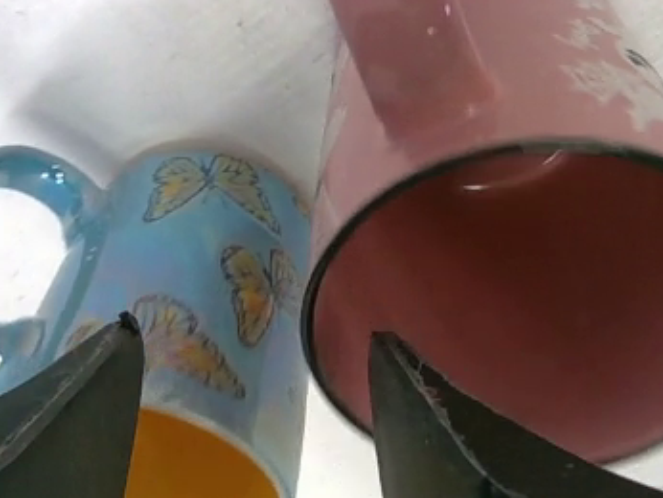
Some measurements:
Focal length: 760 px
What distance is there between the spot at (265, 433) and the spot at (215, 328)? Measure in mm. around 30 millimetres
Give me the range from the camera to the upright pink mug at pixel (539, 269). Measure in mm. around 213 millimetres
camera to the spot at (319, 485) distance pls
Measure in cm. around 37.4 centimetres
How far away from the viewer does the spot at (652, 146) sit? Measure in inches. around 4.8 inches
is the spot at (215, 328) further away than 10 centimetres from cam yes
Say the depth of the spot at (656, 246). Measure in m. around 0.179 metres
